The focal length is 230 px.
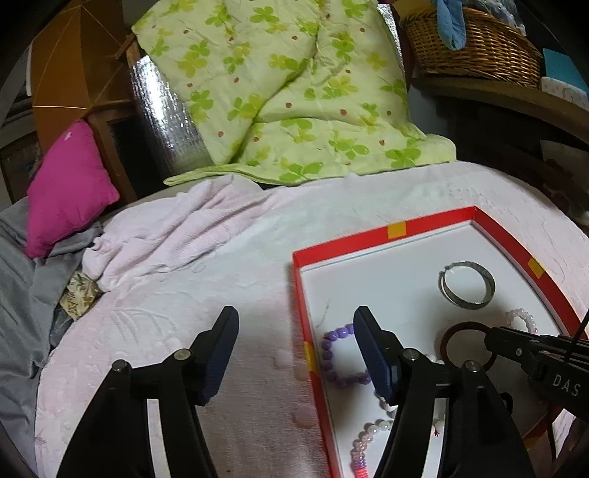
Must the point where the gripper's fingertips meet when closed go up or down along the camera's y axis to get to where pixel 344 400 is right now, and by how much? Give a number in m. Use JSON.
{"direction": "down", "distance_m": 0.074}

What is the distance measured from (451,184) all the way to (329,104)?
1.344 feet

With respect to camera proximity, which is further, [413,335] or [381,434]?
[413,335]

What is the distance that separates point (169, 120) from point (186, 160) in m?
0.186

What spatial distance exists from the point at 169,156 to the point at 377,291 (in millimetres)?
876

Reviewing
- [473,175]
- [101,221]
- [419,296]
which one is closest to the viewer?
[419,296]

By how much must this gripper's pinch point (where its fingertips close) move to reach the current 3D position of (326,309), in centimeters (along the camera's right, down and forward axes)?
(3.1, 1.9, 7.7)

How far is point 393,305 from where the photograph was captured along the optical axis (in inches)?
7.50

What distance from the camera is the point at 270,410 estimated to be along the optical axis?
14.8cm

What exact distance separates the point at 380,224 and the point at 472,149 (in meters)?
0.831

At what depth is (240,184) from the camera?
45.3 cm

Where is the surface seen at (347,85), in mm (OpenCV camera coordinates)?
(169, -535, 562)

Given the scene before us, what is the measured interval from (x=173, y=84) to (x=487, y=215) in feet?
2.975

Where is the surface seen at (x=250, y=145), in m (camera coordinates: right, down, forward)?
(-0.138, -0.333, 0.640)

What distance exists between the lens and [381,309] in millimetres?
191

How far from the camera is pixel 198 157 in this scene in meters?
0.724

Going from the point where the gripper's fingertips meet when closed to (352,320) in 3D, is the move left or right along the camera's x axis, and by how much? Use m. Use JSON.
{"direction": "right", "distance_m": 0.052}

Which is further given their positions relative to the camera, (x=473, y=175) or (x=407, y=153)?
(x=407, y=153)

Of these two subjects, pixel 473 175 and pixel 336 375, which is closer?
pixel 336 375

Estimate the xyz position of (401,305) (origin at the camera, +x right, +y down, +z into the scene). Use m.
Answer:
(0.098, 0.049, 0.188)

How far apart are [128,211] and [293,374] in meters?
0.541

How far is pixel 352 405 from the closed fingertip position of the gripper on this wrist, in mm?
87

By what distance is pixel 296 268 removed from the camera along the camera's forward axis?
23.1cm

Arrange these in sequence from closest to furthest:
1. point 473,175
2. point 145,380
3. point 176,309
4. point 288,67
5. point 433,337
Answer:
point 145,380 → point 433,337 → point 176,309 → point 473,175 → point 288,67

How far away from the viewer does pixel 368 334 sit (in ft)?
0.304

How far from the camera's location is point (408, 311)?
0.181m

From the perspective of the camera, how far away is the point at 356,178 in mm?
439
